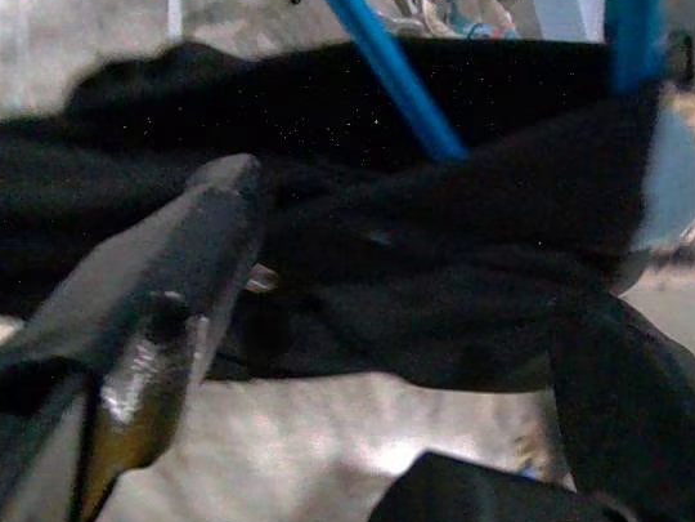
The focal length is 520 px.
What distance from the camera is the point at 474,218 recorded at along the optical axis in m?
0.101

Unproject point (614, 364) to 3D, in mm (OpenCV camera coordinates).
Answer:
(41, 16, 78)

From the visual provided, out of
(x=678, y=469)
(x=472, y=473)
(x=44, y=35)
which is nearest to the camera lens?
(x=472, y=473)

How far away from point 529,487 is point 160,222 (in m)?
0.054

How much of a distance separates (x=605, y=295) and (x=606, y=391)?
0.059ft

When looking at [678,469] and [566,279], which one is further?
[566,279]

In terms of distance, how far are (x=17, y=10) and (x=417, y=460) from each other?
94.7cm

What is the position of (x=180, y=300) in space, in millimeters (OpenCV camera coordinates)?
(-19, 4, 60)

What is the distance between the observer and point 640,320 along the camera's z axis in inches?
3.18

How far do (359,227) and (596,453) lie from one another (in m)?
0.058

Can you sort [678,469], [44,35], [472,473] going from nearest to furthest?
[472,473]
[678,469]
[44,35]

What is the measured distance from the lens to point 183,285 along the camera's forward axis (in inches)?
2.41

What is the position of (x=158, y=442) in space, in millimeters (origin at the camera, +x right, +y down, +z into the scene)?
(-24, 23, 67)

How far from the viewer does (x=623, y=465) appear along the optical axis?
7.2cm

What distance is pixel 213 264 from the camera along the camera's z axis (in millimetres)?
66

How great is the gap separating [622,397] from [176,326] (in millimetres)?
63

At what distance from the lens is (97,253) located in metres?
0.067

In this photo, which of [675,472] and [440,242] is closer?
[675,472]

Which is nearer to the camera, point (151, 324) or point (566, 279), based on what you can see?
point (151, 324)

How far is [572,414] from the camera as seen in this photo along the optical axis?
0.085m

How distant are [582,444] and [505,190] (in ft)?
0.149

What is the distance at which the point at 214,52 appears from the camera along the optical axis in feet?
0.467

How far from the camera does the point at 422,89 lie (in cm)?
9.7
